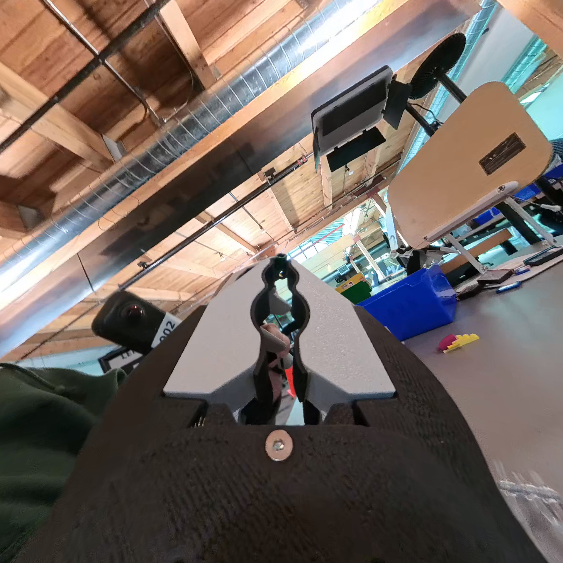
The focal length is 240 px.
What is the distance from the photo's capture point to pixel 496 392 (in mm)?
213

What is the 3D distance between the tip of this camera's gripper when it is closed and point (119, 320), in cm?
16.1

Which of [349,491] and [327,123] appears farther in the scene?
[327,123]

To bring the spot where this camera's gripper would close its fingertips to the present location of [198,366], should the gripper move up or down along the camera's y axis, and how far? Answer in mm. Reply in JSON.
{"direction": "down", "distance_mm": 39}

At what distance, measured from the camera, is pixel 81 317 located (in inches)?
163.76

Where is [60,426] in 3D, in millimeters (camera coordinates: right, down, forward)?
(-244, 160, 261)

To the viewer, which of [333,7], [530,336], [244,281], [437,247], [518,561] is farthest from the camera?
[333,7]

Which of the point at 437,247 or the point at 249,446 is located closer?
the point at 249,446

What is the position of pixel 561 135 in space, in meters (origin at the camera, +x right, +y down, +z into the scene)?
(3.931, -2.055, 3.314)

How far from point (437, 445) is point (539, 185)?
7.357 feet

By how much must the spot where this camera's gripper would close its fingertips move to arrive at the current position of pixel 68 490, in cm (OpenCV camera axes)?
(-4.2, 5.5, -10.6)

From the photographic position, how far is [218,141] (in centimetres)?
246.7

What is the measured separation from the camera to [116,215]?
8.342 ft

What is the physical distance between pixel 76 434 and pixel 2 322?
4102 millimetres

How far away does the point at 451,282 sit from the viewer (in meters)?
0.767

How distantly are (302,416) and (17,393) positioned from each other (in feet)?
1.244

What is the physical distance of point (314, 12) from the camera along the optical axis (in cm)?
175.3

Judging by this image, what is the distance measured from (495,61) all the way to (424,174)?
478.2 cm

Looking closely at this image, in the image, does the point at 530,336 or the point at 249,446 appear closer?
the point at 249,446

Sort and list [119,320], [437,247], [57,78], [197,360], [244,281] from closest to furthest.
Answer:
[197,360], [244,281], [119,320], [437,247], [57,78]

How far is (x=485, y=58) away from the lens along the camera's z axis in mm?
3434

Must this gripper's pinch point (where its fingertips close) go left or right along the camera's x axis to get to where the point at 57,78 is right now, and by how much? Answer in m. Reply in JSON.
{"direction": "left", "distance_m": 1.788}

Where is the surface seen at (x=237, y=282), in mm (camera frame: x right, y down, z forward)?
(-20, 1, 110)

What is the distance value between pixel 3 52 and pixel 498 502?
302.1cm

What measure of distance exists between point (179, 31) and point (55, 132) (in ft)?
4.072

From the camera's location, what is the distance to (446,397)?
0.206ft

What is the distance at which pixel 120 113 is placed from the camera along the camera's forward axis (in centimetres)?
233.3
